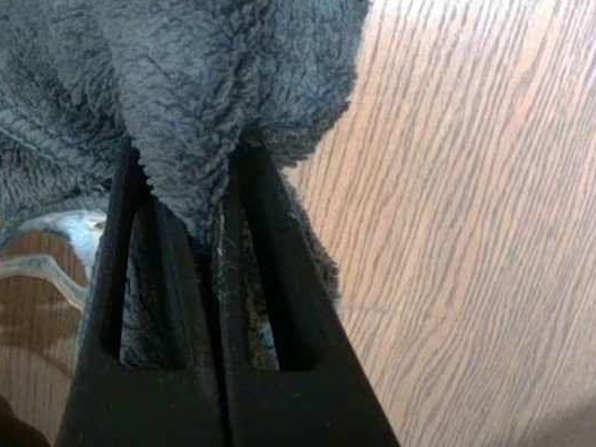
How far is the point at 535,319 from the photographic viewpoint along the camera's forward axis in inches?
22.93

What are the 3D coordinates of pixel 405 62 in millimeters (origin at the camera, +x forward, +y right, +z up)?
(472, 64, 101)

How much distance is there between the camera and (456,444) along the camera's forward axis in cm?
63.1

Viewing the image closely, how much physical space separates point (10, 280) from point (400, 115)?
11.38 inches

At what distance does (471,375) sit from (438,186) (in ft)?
0.536

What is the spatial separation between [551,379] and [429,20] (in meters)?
0.300

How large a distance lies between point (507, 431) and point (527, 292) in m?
0.128

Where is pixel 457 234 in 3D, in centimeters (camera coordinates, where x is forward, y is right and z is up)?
(53.8, 10.5, -0.6)

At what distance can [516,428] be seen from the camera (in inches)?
24.82

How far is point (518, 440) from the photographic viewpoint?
0.637 m

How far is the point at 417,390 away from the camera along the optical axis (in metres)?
0.599

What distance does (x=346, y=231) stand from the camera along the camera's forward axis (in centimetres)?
52.3

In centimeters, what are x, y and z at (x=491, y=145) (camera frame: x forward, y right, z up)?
(51.0, 12.1, 5.2)

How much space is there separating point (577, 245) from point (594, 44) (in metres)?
0.141

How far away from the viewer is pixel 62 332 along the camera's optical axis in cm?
52.2

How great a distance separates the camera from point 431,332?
0.574 metres

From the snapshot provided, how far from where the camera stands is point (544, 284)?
1.867ft
